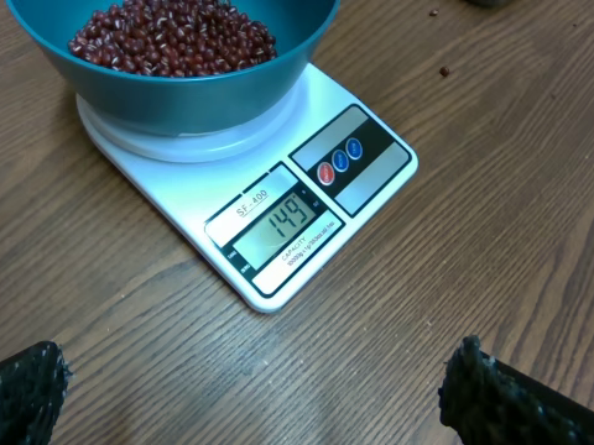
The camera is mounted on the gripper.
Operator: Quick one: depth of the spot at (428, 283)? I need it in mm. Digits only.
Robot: 252
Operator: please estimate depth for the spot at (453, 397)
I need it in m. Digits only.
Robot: 0.100
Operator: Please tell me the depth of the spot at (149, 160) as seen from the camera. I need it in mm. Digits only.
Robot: 236
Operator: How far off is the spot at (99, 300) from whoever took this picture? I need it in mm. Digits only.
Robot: 214
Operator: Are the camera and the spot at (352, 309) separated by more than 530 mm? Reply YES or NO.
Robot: NO
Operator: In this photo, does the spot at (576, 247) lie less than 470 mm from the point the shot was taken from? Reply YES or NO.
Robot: YES
